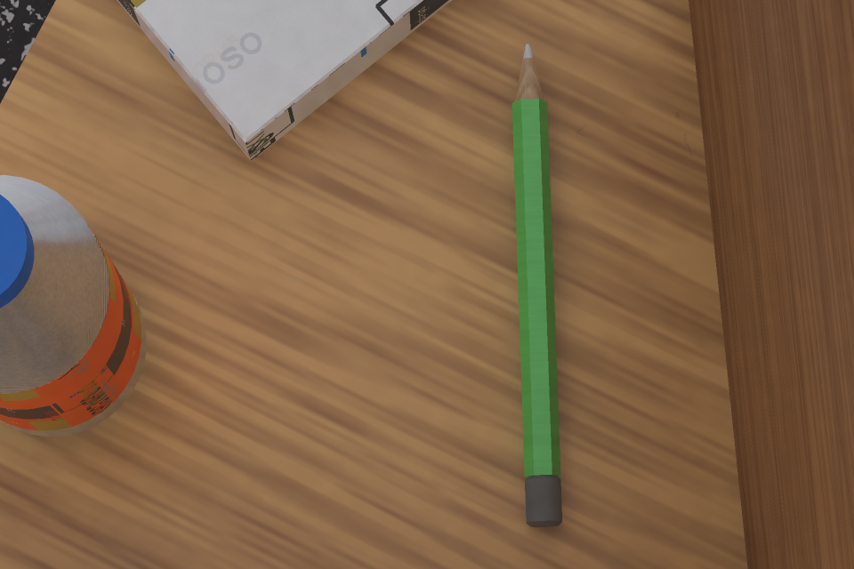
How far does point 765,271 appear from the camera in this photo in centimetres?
75.6

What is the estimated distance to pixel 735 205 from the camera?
812 millimetres

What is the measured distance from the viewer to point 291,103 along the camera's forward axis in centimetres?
85.8

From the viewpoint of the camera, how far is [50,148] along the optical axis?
883mm

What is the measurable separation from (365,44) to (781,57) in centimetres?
19.9

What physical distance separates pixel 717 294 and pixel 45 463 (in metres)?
0.203

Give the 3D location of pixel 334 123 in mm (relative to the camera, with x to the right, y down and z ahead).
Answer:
(-27, -48, 884)

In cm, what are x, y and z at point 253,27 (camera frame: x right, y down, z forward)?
(-5.0, -7.5, 86.1)

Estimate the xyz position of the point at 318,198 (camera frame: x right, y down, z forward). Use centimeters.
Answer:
(-3.2, -2.5, 88.0)

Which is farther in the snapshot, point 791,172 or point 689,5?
point 689,5

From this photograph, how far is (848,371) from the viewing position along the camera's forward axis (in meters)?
0.626

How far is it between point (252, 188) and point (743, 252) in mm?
159

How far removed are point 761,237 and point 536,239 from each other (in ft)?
0.396

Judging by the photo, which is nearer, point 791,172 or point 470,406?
point 791,172

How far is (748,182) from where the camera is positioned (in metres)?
0.776

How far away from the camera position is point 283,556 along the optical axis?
862 millimetres

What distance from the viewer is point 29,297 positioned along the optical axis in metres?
0.736

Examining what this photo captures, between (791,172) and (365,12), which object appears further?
(365,12)

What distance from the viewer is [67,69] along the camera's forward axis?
887 millimetres

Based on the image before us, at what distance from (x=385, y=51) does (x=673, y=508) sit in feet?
0.526

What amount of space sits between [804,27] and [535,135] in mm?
232
